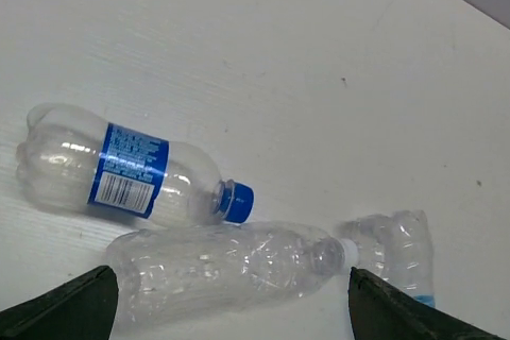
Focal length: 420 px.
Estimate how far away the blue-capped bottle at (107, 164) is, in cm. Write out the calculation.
Actual size ≈ 14.9 cm
Endpoints: (17, 152), (239, 182)
Size in pixels = √((239 − 17)² + (182 − 152)²) = 224 px
Distance = focal length × actual size / size in pixels = 420 × 14.9 / 224 = 27.9 cm
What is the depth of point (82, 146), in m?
0.255
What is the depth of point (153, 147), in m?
0.272
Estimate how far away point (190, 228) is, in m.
0.320
